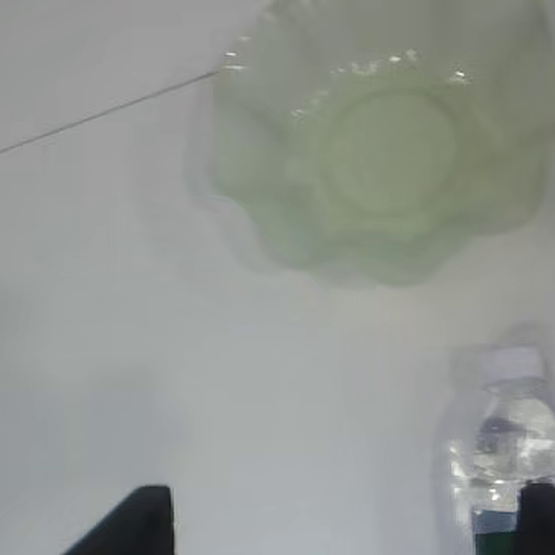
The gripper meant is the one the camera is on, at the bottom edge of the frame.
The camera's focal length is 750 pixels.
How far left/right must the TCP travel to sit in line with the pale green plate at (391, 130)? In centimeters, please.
3.6 centimeters right

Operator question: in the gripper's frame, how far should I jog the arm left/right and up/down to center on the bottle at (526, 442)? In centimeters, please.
10.7 centimeters right; 13.3 centimeters down

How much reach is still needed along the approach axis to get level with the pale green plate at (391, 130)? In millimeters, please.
approx. 406 millimeters

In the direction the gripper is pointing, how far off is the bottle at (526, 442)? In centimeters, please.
approx. 27.4 centimeters

